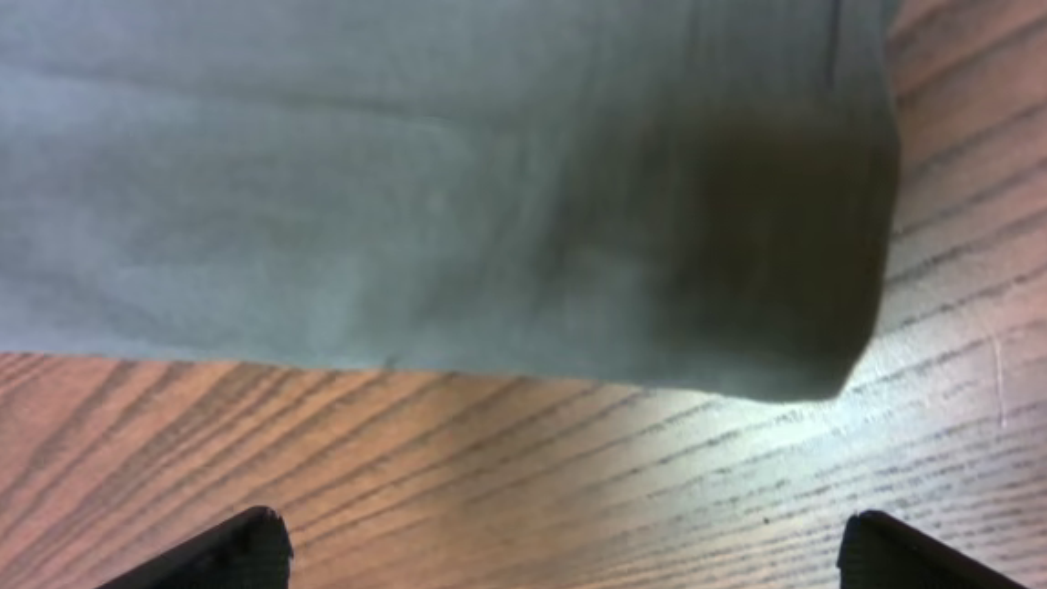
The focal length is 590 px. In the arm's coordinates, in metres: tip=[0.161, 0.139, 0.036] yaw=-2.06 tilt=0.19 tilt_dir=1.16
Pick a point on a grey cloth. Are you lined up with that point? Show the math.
Grey cloth: pixel (352, 135)
Where the gripper would land: (605, 387)
Gap right in the image ≈ -0.053 m
Gap up in the image ≈ 0.055 m
Image right, in the arm's axes = (cos(yaw), sin(yaw)) = (cos(-2.06), sin(-2.06)) = (-0.470, -0.883)
Image up, in the arm's axes = (-sin(yaw), cos(yaw)) = (0.883, -0.470)
Move = gap right × image right + gap up × image up = -0.053 × (-0.470, -0.883) + 0.055 × (0.883, -0.470) = (0.073, 0.021) m
New position = tip + move = (0.161, 0.139) + (0.073, 0.021) = (0.234, 0.160) m
Length of the move = √(0.073² + 0.021²) = 0.076 m
Lined up (within 0.02 m)? 0.076 ≥ 0.02, so no
